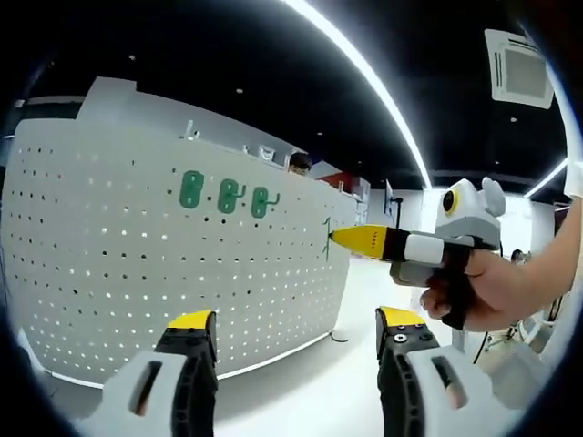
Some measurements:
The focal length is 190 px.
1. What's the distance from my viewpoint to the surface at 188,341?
0.06 metres.
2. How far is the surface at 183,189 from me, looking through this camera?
0.20 metres.
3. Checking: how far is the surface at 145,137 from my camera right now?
0.15 metres.
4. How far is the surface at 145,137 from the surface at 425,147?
4.11 metres.
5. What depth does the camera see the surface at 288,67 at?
1.73 metres.
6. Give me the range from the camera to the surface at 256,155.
2.85 metres.
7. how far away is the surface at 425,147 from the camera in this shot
2.90 metres.
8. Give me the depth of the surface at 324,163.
4.30 metres.
